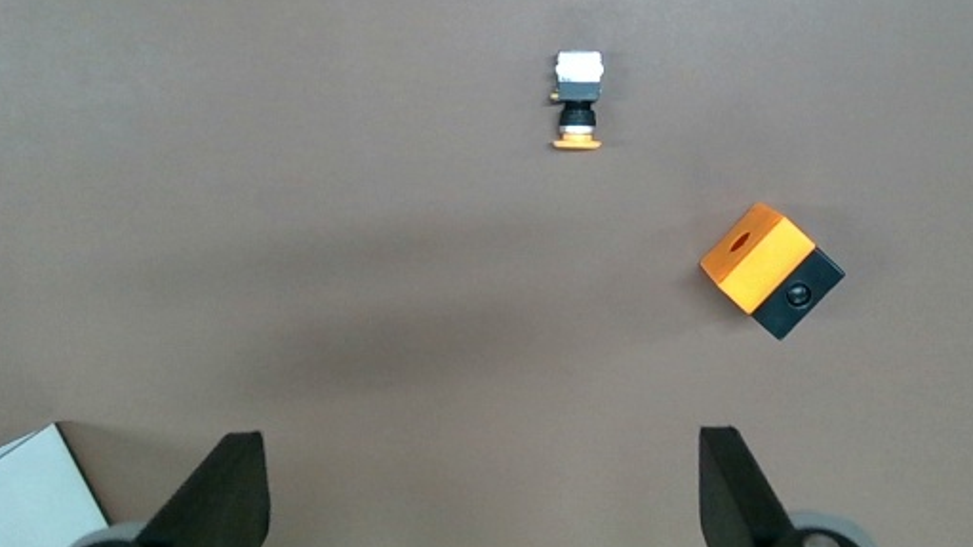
Operator: After turning this image 90 degrees to the left, is the orange cube at (770, 271) in the bottom or top half?
Robot: top
Operator: Printed on a clear overhead transparency and flipped over, which side of the yellow-capped button at (579, 101) would the orange cube at (770, 271) show up on, right or left?
Robot: left
Operator: If the yellow-capped button at (579, 101) were reflected across the gripper in the camera view, which side of the gripper would it end up on, left or right?
Robot: left
